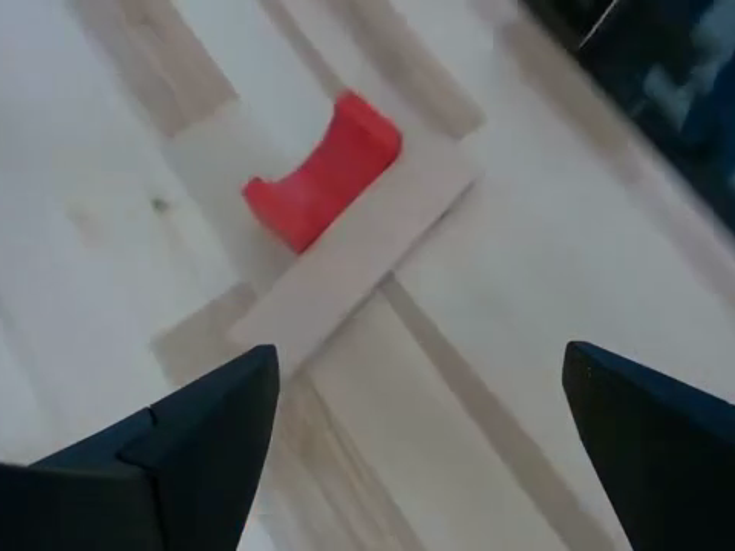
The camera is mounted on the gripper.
1. Fingertips: closer than 30 centimetres to the pale wood bar seen at <357, 251>? Return a boolean.
true
2. Tell me whether the red arch block seen at <325, 173> is left or right of the end effector.
It's left for the red arch block seen at <325, 173>.
3. How far is the red arch block seen at <325, 173> from me, looking through this camera (cm)?
It's 20.6 centimetres away.
4. Estimate the vertical offset, in the gripper frame, from the end-effector axis to the red arch block seen at <325, 173>. I need it in cm.
Go 2.7 centimetres up.
